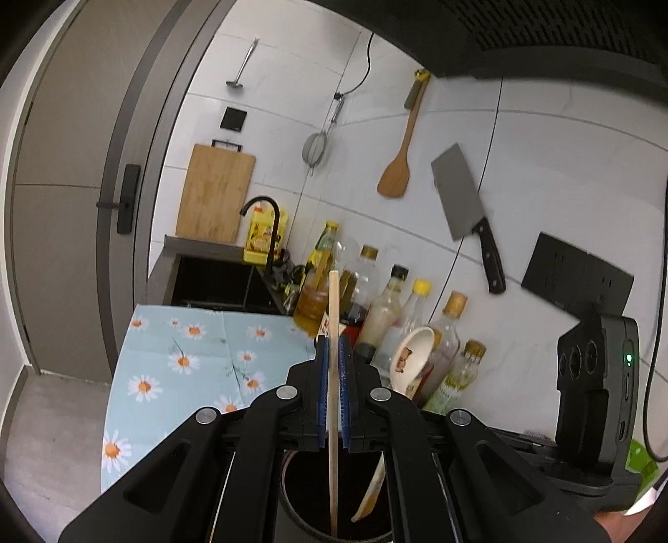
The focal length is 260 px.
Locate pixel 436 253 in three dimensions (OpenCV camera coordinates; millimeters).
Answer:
(190, -49, 463)

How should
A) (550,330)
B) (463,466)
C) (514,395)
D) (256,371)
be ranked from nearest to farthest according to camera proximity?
1. (463,466)
2. (550,330)
3. (514,395)
4. (256,371)

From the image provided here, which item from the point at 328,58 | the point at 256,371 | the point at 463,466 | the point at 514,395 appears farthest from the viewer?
the point at 328,58

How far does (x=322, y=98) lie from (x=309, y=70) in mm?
147

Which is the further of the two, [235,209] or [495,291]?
[235,209]

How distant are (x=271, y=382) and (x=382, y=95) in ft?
2.704

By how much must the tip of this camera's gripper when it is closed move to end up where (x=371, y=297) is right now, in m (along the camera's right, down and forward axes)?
(0.072, 0.001, 0.390)

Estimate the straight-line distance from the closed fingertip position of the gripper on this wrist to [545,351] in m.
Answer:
0.335

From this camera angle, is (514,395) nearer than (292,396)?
No

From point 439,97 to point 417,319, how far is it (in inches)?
19.92

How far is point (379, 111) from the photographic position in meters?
0.647

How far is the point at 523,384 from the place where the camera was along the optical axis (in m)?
0.285

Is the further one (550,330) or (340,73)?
(340,73)

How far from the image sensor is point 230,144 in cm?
83.2

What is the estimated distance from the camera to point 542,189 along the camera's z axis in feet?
0.925

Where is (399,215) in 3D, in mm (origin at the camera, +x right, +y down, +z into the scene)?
(144, -143, 556)

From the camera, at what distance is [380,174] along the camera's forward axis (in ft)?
2.048

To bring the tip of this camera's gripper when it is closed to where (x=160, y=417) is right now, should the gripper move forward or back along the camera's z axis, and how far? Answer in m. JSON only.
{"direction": "forward", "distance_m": 0.132}

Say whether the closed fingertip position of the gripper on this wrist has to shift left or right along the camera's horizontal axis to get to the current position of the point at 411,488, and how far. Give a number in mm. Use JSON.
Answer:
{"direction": "right", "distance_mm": 18}

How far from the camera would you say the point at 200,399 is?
0.329 m

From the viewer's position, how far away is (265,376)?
0.438 meters

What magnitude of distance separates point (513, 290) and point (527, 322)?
0.055 metres

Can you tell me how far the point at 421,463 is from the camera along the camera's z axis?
0.049m

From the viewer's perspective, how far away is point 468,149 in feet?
1.319

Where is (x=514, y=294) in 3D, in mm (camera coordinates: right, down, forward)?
(271, 22, 324)

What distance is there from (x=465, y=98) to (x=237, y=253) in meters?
0.941

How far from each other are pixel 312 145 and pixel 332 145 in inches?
3.01
